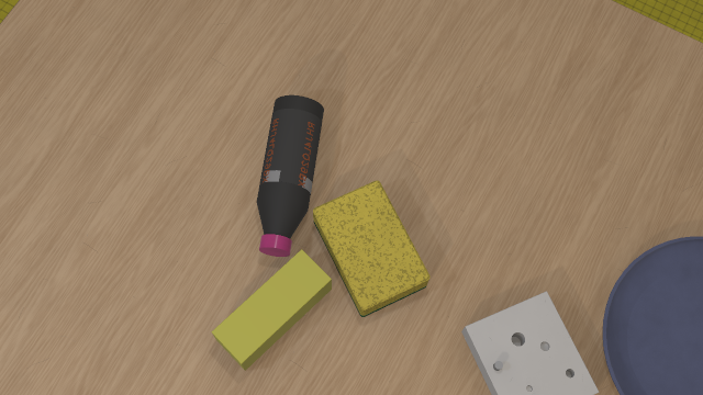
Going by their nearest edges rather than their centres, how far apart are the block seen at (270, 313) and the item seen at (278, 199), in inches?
0.3

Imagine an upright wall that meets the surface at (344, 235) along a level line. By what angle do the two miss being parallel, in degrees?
90

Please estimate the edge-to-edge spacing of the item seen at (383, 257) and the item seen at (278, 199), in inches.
0.2

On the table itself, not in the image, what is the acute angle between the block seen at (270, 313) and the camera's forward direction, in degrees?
42

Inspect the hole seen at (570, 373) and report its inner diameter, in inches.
0.3

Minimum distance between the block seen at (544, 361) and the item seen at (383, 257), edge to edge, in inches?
2.1

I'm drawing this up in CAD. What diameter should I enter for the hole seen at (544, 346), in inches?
0.3

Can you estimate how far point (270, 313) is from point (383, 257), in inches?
4.7

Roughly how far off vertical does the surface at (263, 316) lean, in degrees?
90

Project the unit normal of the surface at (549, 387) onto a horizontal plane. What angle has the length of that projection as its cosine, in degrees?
90

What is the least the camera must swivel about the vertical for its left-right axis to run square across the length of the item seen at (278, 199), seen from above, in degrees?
4

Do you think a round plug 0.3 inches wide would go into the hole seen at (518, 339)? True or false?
True

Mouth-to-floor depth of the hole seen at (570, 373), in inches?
0.5

